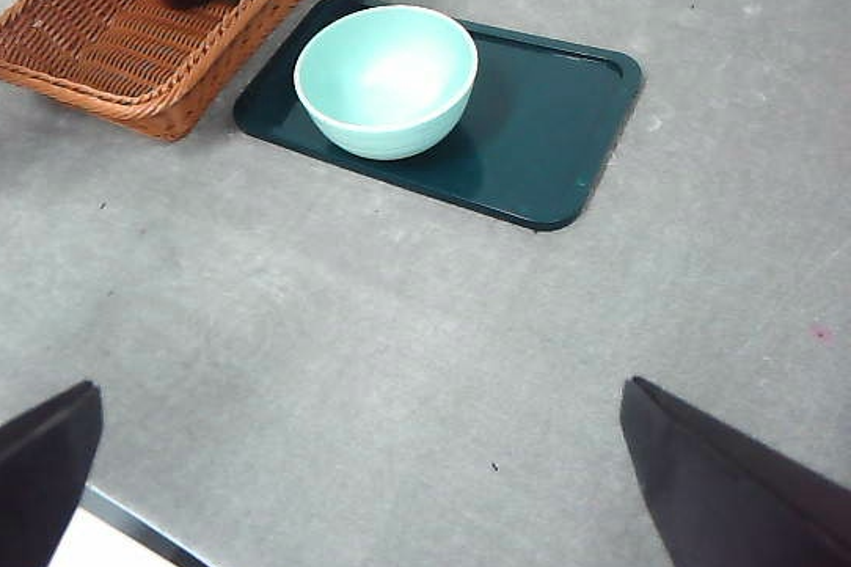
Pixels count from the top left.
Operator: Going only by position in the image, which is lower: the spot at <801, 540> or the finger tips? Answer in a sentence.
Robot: The spot at <801, 540> is lower in the image.
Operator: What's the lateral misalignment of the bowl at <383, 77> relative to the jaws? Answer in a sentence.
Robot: I'd say 1.6 centimetres to the right.
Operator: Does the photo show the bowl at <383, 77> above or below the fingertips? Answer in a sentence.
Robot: In the photo, the bowl at <383, 77> is above the fingertips.
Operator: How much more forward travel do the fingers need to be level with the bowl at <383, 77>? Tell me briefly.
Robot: The bowl at <383, 77>: 40.7 centimetres.
